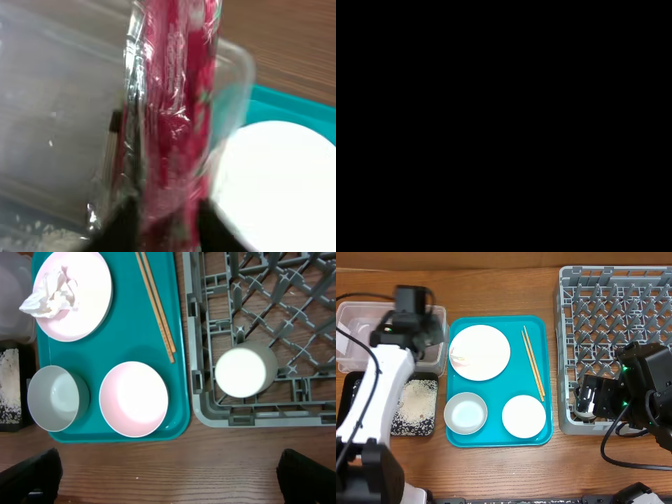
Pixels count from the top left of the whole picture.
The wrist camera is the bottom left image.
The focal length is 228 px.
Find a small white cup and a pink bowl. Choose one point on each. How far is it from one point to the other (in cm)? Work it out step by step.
Small white cup: pixel (245, 370), depth ≈ 24.5 cm
Pink bowl: pixel (133, 397), depth ≈ 39.7 cm
Gap across the image ≈ 15.0 cm
Depth gap = 39.7 - 24.5 = 15.2 cm
Straight-line distance = √(gap across the image² + depth gap²) = √(15.0² + 15.2²) = 21.4 cm
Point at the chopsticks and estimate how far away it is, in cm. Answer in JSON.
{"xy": [155, 304], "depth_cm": 39.3}
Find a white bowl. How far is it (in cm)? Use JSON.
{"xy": [57, 397], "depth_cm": 46.1}
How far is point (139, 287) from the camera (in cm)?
40.7
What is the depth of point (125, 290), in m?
0.416
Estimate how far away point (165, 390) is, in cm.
33.9
